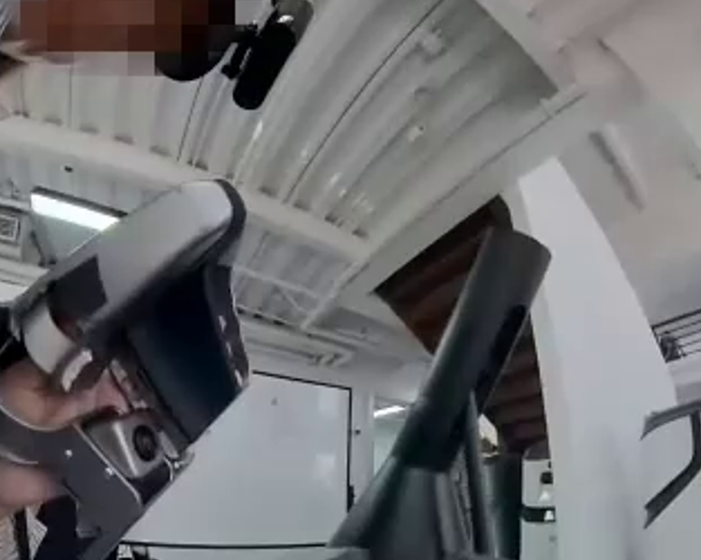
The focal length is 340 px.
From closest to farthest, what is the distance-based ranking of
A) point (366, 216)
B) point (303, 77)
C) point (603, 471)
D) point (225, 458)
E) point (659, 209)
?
point (603, 471) → point (225, 458) → point (303, 77) → point (366, 216) → point (659, 209)

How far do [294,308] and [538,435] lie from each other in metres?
2.707

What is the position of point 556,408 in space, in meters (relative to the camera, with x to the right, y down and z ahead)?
(0.775, 0.452, 1.057)

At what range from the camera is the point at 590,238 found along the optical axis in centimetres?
223.7

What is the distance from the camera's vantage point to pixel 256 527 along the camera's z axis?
1.330 m

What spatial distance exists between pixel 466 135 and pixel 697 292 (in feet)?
20.969

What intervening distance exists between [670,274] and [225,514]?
7160mm

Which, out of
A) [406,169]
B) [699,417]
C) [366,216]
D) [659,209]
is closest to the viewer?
[699,417]

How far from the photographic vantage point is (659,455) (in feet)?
2.707

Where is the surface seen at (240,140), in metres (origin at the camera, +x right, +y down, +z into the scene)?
(-0.624, -0.807, 1.976)

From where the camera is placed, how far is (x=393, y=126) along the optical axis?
6.083 feet

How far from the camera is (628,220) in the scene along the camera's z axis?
4.604m

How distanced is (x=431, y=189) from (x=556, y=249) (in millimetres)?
790

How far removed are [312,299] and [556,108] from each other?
243.2 cm

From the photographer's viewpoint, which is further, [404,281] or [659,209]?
[659,209]

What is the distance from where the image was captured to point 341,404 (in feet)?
6.188

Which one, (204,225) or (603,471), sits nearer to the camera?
(204,225)

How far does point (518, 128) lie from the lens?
1502mm

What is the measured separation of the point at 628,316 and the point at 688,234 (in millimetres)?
4267

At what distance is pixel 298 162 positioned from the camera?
82.93 inches

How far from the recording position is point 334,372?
4.096m

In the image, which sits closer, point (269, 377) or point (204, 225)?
point (204, 225)

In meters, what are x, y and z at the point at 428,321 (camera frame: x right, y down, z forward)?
(0.667, 0.339, 2.848)
